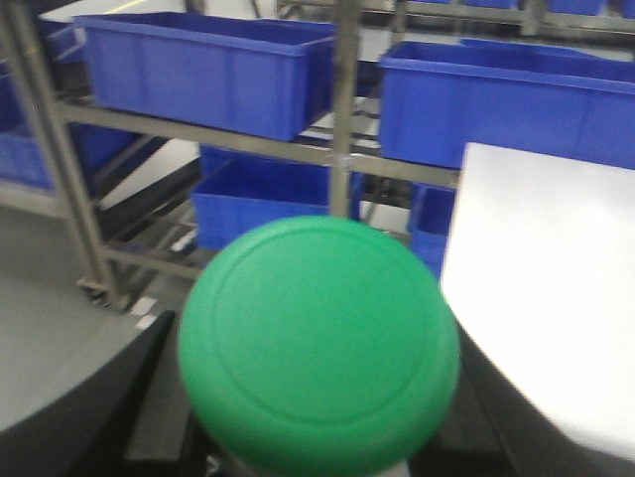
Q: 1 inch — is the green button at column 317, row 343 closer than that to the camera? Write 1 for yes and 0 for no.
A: 0
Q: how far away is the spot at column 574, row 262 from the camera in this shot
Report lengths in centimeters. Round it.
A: Depth: 57 centimeters.
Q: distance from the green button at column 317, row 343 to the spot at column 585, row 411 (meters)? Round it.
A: Roughly 0.44 meters in a straight line.
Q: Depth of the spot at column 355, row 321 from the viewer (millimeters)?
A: Around 76 millimeters.
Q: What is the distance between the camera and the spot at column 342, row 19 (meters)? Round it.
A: I'd say 0.77 meters.
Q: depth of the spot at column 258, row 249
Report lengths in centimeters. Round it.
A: Somewhere near 8 centimeters.
